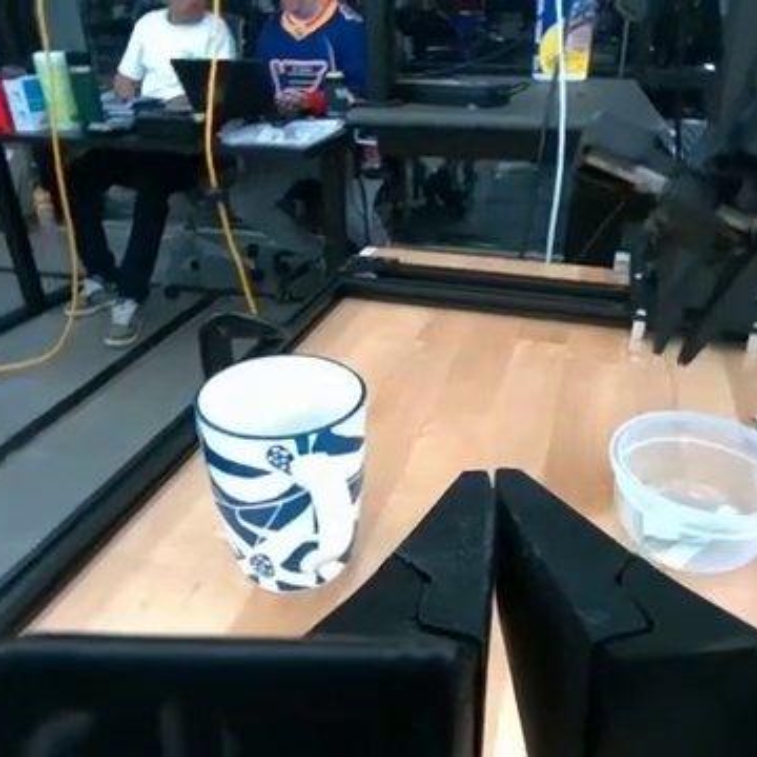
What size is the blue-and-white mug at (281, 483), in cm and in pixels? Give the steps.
Actual size ≈ 12.7 cm
Edge pixels: (281, 356), (281, 591)
Size in pixels = 591 − 356 = 235 px
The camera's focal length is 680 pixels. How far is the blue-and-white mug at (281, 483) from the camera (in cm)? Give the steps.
Depth = focal length × actual size / size in pixels = 680 × 12.7 / 235 = 36.7 cm
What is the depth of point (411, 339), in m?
0.654
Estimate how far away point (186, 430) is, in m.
0.484
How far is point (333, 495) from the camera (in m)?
0.337
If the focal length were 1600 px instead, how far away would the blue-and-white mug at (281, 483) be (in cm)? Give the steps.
Depth = focal length × actual size / size in pixels = 1600 × 12.7 / 235 = 86.5 cm
